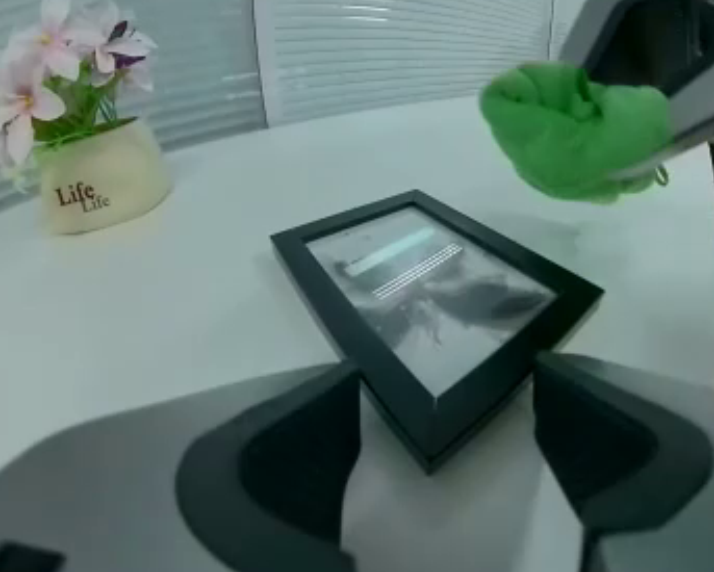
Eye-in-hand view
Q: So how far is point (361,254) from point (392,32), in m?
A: Roughly 0.584 m.
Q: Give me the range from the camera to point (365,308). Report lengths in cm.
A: Roughly 14.6 cm.
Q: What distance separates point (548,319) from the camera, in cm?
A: Roughly 12.2 cm.
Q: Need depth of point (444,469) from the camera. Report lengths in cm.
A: Roughly 9.7 cm.
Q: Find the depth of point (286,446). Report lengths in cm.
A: Roughly 8.6 cm.
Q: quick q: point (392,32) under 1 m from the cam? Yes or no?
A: Yes.
